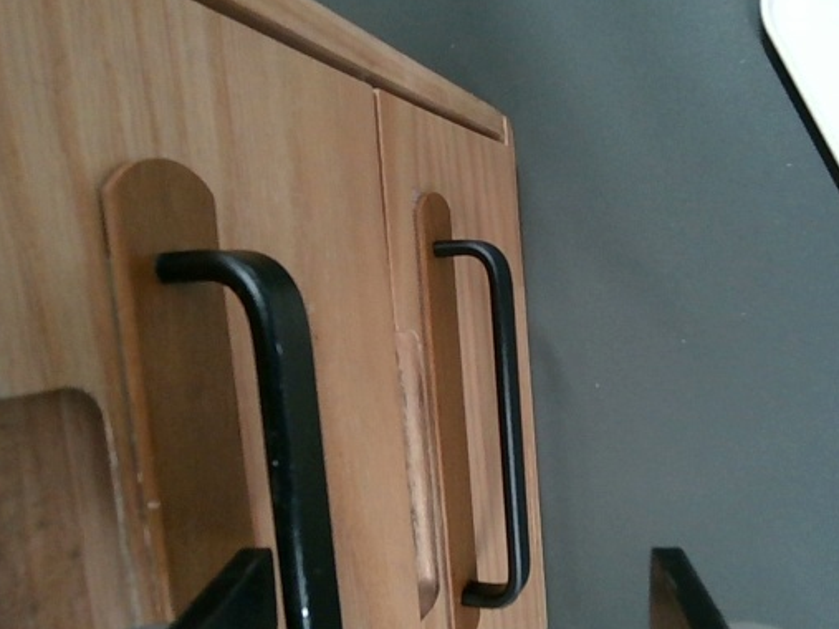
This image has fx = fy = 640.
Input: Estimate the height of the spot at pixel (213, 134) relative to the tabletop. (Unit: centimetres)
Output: It's 25.1 cm up.
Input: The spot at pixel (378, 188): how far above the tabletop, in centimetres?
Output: Its height is 17.0 cm.
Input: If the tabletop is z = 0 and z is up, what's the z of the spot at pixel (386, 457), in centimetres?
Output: Its height is 18.6 cm.
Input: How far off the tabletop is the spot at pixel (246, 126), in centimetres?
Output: It's 23.8 cm up.
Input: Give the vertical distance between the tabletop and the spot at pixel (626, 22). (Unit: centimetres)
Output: It's 0.0 cm up.
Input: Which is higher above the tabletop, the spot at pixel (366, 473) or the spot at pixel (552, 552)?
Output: The spot at pixel (366, 473) is higher.
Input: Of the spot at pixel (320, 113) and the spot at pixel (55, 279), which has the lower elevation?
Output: The spot at pixel (320, 113) is lower.
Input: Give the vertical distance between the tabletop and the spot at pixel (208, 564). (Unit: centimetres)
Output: Its height is 27.6 cm.
